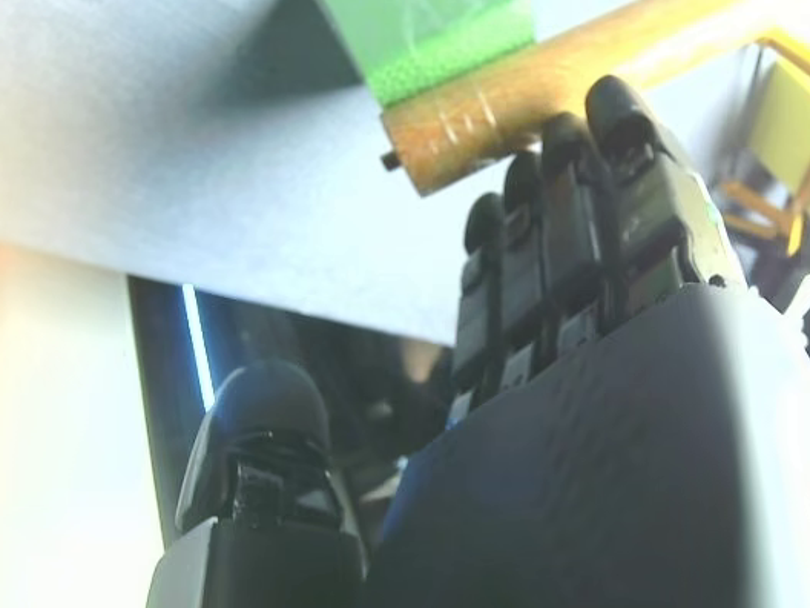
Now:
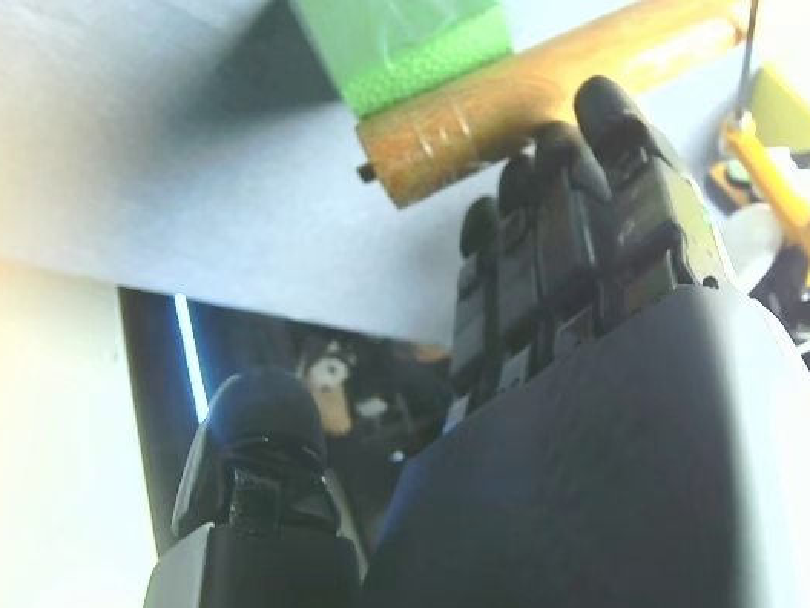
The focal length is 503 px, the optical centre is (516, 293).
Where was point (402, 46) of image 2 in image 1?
[427, 34]
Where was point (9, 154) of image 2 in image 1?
[23, 137]
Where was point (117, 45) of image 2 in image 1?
[134, 26]
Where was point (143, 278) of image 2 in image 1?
[152, 267]
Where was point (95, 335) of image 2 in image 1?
[102, 322]
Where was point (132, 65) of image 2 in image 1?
[149, 47]
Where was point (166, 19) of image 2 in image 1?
[184, 0]
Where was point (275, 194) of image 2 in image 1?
[289, 181]
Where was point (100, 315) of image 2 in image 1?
[111, 303]
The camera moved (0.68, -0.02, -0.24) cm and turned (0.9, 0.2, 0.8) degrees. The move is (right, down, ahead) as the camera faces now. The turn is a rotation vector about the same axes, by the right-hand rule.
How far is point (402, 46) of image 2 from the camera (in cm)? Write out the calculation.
Same point in image 1: (427, 34)
Lens distortion: small
With the camera's turn undone = (427, 34) rotated by (-0.9, -0.2, -0.8) degrees = (422, 45)
Disparity in x = 422 - 402 = 20 px
Pixels from centre = 422 - 516 = -94 px
Depth = (focal length * move right - pixels from centre * move ahead) / disparity = (503 * 0.68 - (-94) * (-0.24)) / 20 = (342.04 - 22.56) / 20 = 319.48 / 20 = 16.0 cm
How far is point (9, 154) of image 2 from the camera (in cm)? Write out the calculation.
Same point in image 1: (23, 137)
Lens distortion: too large to triangulate
Depth by eye ~ 19.0 cm
